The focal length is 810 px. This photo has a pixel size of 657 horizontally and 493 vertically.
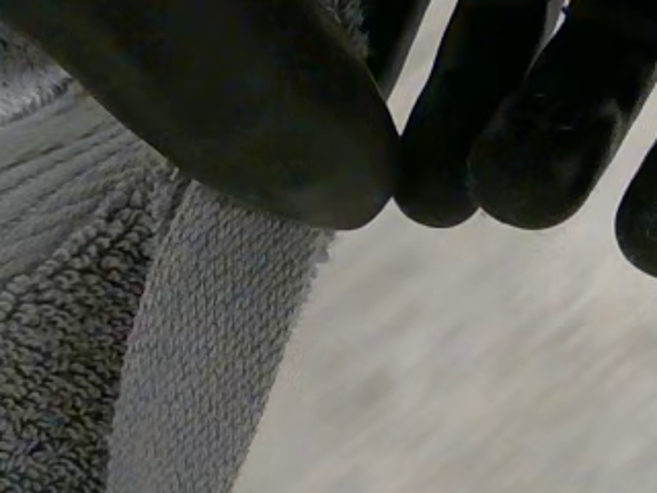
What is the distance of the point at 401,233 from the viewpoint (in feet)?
1.809

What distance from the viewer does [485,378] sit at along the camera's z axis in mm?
520

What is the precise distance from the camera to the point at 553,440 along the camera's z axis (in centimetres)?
50.4

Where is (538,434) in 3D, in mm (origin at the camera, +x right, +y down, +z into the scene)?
(136, 121, 506)

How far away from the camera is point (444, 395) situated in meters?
0.521

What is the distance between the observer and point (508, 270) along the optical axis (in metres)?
0.534

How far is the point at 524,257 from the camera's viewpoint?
0.535 m

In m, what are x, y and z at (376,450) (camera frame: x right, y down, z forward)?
(0.032, 0.132, 0.519)

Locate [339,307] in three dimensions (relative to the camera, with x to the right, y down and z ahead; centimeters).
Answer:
(0.9, 4.1, 54.5)

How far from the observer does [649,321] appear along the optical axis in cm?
51.3

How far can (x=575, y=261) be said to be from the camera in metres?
0.529

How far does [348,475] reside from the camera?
20.39 inches

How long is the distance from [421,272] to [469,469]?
0.133 metres
